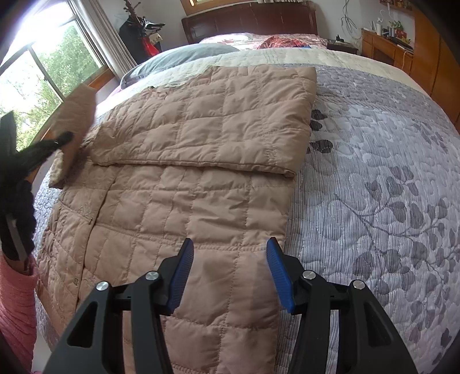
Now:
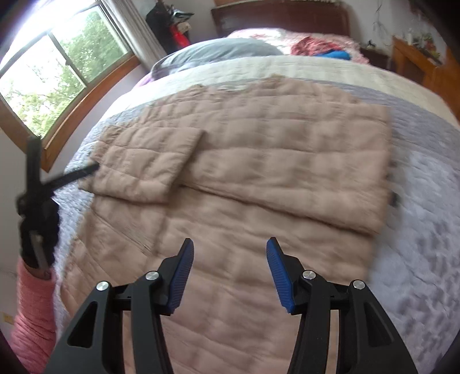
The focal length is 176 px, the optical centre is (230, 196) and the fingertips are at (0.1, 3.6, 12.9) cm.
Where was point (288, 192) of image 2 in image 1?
[193, 149]
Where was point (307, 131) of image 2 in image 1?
[222, 100]
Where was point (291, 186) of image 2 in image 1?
[198, 144]
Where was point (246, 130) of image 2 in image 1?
[170, 111]
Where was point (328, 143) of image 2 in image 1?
[240, 105]
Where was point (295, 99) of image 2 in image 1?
[222, 81]
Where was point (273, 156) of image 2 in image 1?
[187, 125]
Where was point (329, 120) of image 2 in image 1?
[245, 87]
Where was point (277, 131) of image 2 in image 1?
[194, 106]
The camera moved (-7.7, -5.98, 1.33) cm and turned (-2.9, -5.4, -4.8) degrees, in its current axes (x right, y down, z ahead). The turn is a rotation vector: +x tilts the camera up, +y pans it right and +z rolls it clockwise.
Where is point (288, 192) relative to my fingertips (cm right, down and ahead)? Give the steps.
Same point in image 1: (193, 149)
Lens distortion: small
With the camera's turn undone = (193, 149) rotated by (2.9, 5.4, 4.8) degrees = (214, 138)
Disparity in x = 214 - 288 = -74 px
Pixels from centre = 214 - 230 = -16 px
Depth = (focal length × move right - pixels from centre × move ahead) / disparity = (176 × (-7.7) - (-16) × 1.33) / (-74) = (-1355.2 - (-21.28)) / (-74) = -1333.92 / (-74) = 18.0 cm
Right of the camera ≈ 6.2 cm
Down from the camera ≈ -0.4 cm
Offset = (right, down, depth) - fingertips = (6.2, -0.4, 18.0) - (0.1, 3.6, 12.9) = (6.1, -4.0, 5.1) cm
Would the fingertips close on that exact spot? no
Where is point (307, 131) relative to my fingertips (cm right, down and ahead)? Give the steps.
Same point in image 1: (222, 100)
Lens distortion: too large to triangulate
Depth ≈ 19.3 cm
Right of the camera ≈ 9.6 cm
Down from the camera ≈ -8.1 cm
Offset = (right, down, depth) - fingertips = (9.6, -8.1, 19.3) - (0.1, 3.6, 12.9) = (9.5, -11.7, 6.4) cm
Would the fingertips close on that exact spot? no
